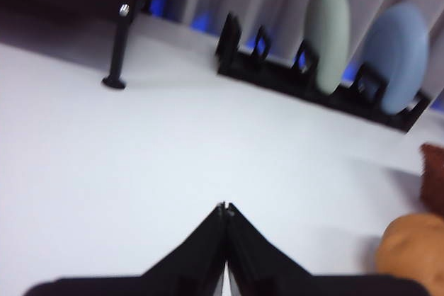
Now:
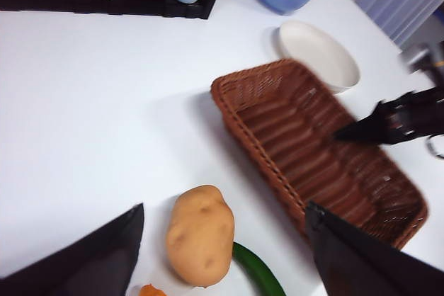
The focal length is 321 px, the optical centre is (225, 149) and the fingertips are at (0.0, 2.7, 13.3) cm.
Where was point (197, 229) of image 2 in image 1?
[425, 239]
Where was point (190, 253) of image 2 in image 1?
[415, 258]
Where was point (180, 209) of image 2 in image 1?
[400, 222]
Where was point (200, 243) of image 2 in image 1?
[428, 252]
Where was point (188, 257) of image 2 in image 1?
[413, 262]
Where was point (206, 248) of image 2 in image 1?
[436, 259]
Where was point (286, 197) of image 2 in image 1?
out of view
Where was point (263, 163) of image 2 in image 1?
out of view
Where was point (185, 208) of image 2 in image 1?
[406, 221]
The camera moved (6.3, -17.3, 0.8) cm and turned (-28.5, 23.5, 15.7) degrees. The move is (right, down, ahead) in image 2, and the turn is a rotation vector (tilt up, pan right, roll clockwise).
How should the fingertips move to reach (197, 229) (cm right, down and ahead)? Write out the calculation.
In image 1: (425, 239)
Lens distortion: small
With the camera's turn undone = (425, 239) rotated by (28.5, -23.5, -15.7) degrees = (268, 40)
Parallax in y = 40 - 229 = -189 px
Pixels from centre = 40 - 149 = -109 px
Depth = (focal length * move down - pixels from centre * move ahead) / parallax = (321 * (-17.3) - (-109) * 0.8) / (-189) = (-5553.3 - (-87.2)) / (-189) = -5466.1 / (-189) = 28.9 cm
Right of the camera = (x - centre x) * depth / focal length = (197 - 225) * 28.9 / 321 = -2.5 cm
Down from the camera = (y - centre y) * depth / focal length = (229 - 149) * 28.9 / 321 = 7.2 cm
From the fingertips = (right, down, depth) - fingertips = (-2.5, 7.2, 28.9) - (0.0, 2.7, 13.3) = (-2.5, 4.5, 15.6) cm
Would closing now pinch that exact spot? no
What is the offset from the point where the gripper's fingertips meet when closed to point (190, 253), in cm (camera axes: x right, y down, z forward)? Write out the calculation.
In image 1: (415, 258)
Lens distortion: small
With the camera's turn undone = (415, 258) rotated by (28.5, -23.5, -15.7) degrees = (262, 59)
Parallax in y = 59 - 253 = -194 px
Pixels from centre = 59 - 149 = -90 px
Depth = (focal length * move down - pixels from centre * move ahead) / parallax = (321 * (-17.3) - (-90) * 0.8) / (-194) = (-5553.3 - (-72)) / (-194) = -5481.3 / (-194) = 28.3 cm
Right of the camera = (x - centre x) * depth / focal length = (190 - 225) * 28.3 / 321 = -3.1 cm
Down from the camera = (y - centre y) * depth / focal length = (253 - 149) * 28.3 / 321 = 9.2 cm
From the fingertips = (right, down, depth) - fingertips = (-3.1, 9.2, 28.3) - (0.0, 2.7, 13.3) = (-3.1, 6.5, 15.0) cm
Would closing now pinch that exact spot? no
